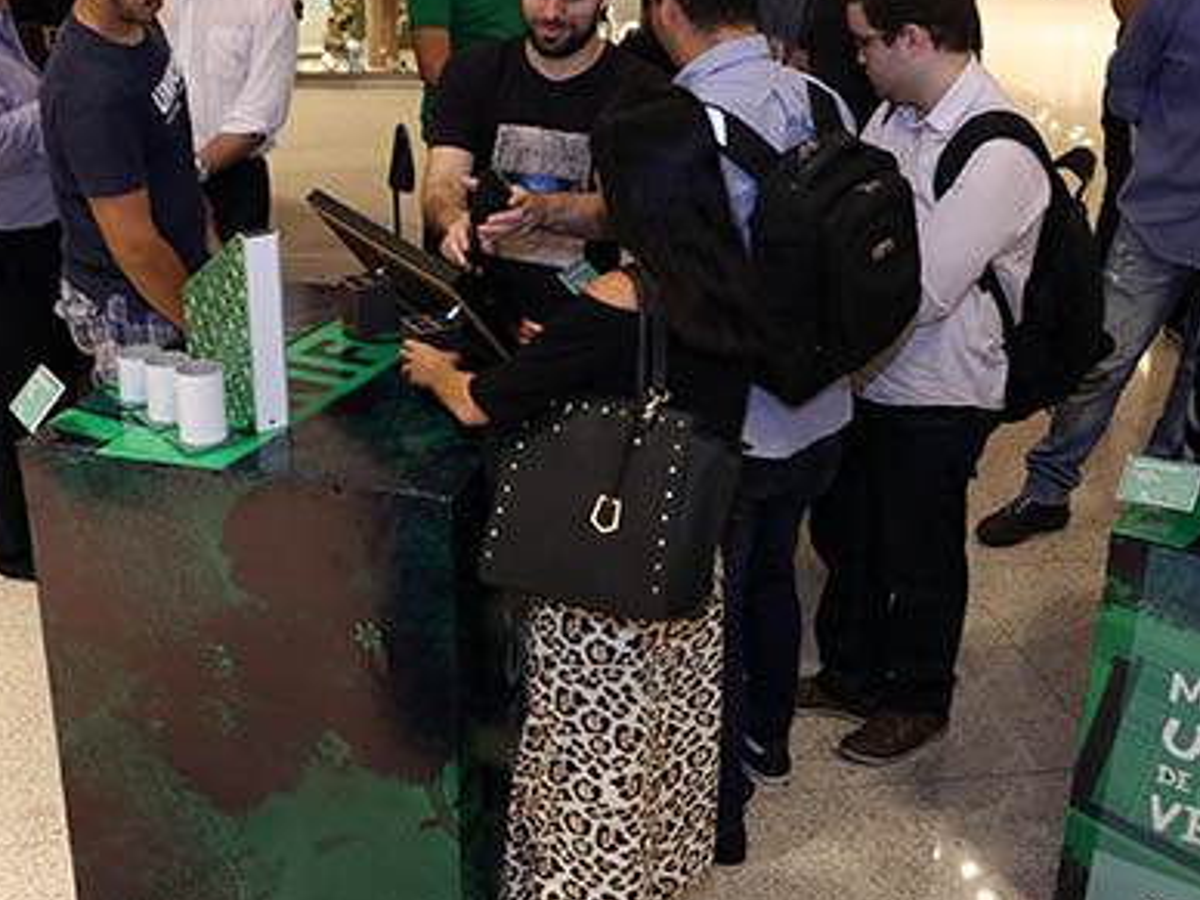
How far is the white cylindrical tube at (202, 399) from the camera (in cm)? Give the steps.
Opposite edges: (196, 359), (203, 450)
True size ≈ 13.6 cm
Size in pixels = √((203 - 196)² + (450 - 359)²) = 91 px
Focal length ≈ 1670 px
Distance = focal length · true size / size in pixels = 1670 · 13.6 / 91 = 249.6 cm
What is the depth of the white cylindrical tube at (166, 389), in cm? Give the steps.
Opposite edges: (167, 349), (156, 426)
True size ≈ 11.9 cm
Size in pixels = √((167 - 156)² + (426 - 349)²) = 78 px
Distance = focal length · true size / size in pixels = 1670 · 11.9 / 78 = 254.8 cm
